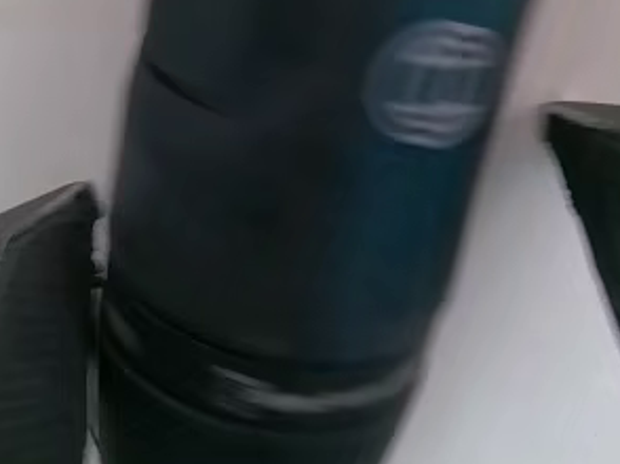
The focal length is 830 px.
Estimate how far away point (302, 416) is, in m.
0.08
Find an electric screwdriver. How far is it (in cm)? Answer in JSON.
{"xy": [289, 127], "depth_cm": 7.2}
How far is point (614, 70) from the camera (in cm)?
8.8
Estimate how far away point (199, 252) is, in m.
0.08
